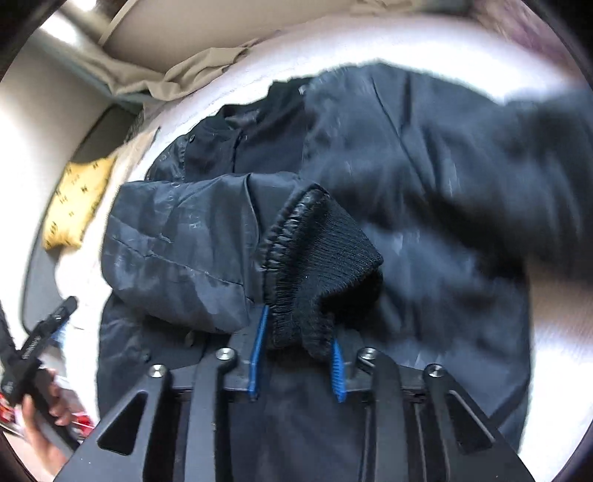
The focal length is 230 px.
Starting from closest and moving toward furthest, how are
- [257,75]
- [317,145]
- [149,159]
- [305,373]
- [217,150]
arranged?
1. [305,373]
2. [317,145]
3. [217,150]
4. [257,75]
5. [149,159]

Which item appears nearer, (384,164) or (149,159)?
(384,164)

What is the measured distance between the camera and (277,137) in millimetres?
222

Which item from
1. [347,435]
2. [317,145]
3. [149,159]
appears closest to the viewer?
[347,435]

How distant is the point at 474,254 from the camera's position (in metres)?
0.085

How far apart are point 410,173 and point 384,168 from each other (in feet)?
0.067

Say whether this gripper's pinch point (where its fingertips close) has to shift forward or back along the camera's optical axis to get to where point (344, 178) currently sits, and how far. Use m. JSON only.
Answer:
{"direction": "forward", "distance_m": 0.026}

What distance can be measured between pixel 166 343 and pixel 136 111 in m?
1.182

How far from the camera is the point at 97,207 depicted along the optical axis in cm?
53.6

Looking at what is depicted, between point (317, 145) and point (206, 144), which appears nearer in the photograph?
point (317, 145)

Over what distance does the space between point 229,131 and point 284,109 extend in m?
0.084

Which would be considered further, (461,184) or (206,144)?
(206,144)

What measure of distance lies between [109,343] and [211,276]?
8.75 inches

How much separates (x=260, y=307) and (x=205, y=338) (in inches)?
3.53

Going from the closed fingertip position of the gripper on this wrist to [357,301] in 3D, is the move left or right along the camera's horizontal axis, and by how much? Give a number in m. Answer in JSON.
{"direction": "right", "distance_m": 0.030}

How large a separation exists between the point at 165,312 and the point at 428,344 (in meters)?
0.165

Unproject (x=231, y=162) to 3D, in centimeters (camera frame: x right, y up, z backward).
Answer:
(-6.9, 10.3, -24.0)

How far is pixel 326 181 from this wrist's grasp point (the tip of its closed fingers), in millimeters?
100

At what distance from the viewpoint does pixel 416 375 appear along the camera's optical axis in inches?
2.51

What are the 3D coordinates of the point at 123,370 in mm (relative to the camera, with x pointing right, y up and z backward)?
(-191, -132, -182)

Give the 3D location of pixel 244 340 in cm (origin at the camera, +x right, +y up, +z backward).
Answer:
(-1.8, -3.3, -8.2)

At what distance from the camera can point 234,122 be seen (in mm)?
274

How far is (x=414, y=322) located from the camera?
93mm

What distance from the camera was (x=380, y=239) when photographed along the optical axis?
12.4 centimetres

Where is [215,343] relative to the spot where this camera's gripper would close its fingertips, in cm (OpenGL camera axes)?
(-5.9, -3.0, -2.7)

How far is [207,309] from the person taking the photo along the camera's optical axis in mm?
126

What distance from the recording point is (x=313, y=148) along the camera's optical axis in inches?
7.52
